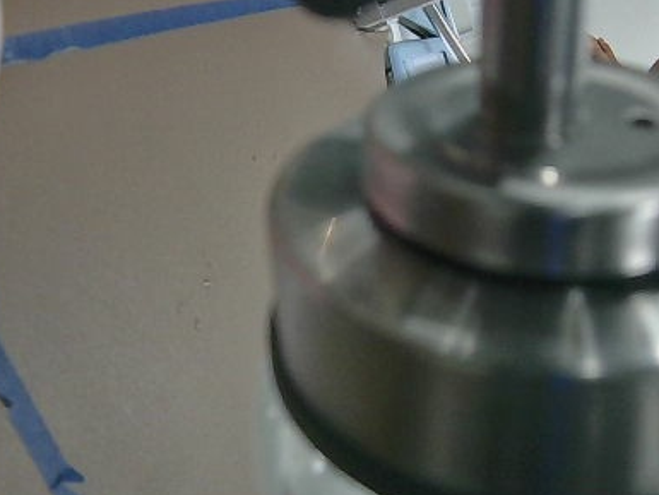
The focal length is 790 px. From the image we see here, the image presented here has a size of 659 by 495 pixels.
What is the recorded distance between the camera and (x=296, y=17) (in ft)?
1.60

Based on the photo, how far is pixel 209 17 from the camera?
15.77 inches

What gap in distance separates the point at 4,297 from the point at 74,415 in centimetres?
4.4

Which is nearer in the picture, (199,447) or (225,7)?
(199,447)

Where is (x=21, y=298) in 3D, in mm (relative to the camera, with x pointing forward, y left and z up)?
(261, 96, -16)

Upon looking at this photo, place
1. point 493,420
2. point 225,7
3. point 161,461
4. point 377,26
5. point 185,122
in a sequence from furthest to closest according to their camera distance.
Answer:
point 377,26 → point 225,7 → point 185,122 → point 161,461 → point 493,420

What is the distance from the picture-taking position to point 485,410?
0.711ft

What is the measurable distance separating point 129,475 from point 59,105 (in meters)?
0.13

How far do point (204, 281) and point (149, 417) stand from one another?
68 millimetres

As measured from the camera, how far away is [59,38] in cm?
30.4

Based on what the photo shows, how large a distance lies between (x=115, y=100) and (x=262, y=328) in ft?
0.40

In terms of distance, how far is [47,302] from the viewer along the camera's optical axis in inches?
10.60

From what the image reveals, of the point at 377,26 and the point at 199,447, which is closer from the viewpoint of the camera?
the point at 199,447

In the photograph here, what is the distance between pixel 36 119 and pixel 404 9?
32.2 centimetres

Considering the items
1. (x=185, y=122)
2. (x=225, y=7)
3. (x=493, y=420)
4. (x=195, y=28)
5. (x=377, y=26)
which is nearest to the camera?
(x=493, y=420)

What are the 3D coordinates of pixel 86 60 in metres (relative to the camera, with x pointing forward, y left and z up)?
(0.314, 0.092, 0.071)

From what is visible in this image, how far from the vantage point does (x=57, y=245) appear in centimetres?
27.9

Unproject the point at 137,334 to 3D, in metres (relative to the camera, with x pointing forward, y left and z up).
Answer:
(0.302, 0.070, -0.032)

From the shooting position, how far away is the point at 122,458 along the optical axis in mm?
280

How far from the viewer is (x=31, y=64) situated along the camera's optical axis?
11.39 inches

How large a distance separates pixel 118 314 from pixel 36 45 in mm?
100

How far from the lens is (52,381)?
263 mm

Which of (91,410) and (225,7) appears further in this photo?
(225,7)
